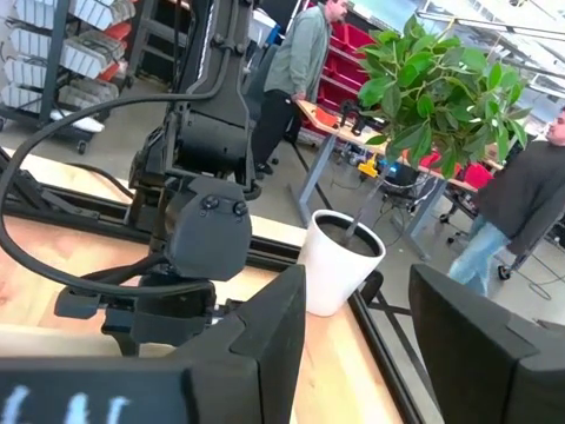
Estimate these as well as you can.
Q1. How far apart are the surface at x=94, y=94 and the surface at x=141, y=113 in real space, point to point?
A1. 798 mm

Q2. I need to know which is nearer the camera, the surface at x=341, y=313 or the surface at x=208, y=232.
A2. The surface at x=208, y=232

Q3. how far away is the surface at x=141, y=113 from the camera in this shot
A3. 3528 mm

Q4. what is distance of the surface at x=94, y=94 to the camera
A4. 2734 mm

